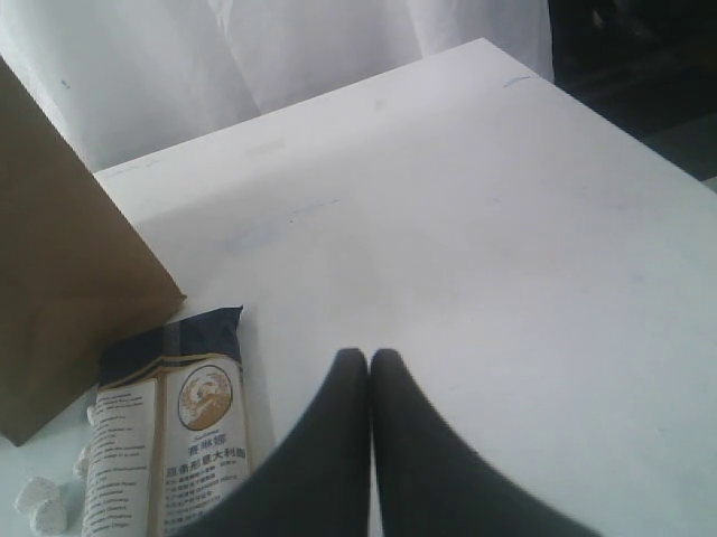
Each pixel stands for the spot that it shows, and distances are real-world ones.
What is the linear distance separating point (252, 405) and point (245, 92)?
50.5 cm

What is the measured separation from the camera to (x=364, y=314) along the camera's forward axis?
365 mm

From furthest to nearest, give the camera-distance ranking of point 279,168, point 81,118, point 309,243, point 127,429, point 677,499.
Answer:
point 81,118 → point 279,168 → point 309,243 → point 127,429 → point 677,499

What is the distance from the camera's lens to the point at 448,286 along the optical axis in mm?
366

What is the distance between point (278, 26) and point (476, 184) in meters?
0.38

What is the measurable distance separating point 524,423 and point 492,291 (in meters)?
0.10

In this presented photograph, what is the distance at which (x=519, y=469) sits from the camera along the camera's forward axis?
0.855 feet

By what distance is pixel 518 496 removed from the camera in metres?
0.07

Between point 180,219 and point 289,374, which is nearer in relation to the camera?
point 289,374

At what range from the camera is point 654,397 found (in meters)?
0.27

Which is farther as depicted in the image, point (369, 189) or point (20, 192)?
point (369, 189)

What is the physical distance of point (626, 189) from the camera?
398 mm

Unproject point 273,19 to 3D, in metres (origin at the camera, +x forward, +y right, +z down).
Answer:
(0.681, -0.102, -0.277)

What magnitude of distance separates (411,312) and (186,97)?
0.50 metres

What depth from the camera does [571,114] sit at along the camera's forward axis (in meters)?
0.50

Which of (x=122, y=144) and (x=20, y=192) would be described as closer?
(x=20, y=192)

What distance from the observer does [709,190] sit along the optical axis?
37.6cm

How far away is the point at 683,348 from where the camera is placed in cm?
28.9

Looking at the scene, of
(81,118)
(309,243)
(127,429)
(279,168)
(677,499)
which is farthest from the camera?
(81,118)

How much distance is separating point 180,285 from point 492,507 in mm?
410

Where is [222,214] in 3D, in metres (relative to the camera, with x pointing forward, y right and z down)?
(0.517, -0.126, -0.029)

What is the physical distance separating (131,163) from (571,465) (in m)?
0.59

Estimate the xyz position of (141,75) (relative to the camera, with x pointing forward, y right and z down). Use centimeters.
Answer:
(69.4, -26.9, -21.2)
